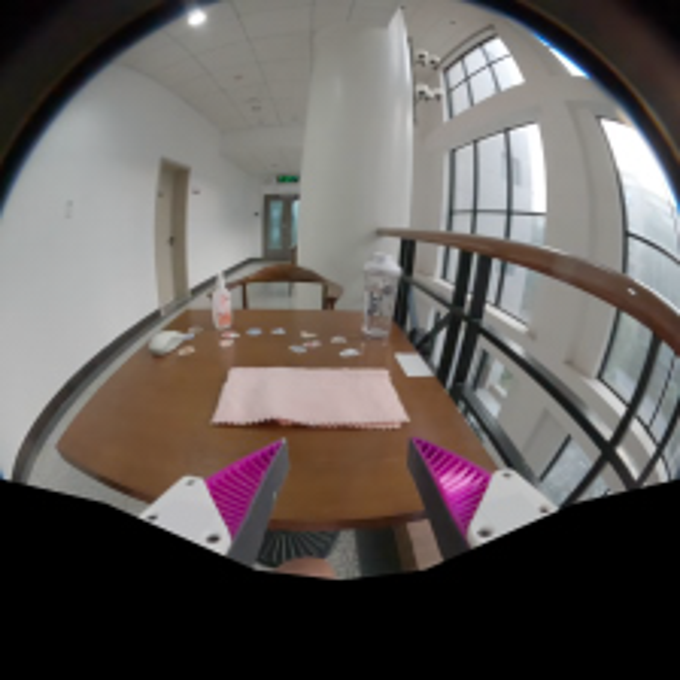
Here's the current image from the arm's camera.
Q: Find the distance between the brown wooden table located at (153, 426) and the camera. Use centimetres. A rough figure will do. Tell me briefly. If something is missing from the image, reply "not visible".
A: Roughly 31 centimeters.
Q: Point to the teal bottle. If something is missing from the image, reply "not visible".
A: not visible
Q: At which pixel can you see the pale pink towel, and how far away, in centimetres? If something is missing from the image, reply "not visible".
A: (311, 393), 43 centimeters
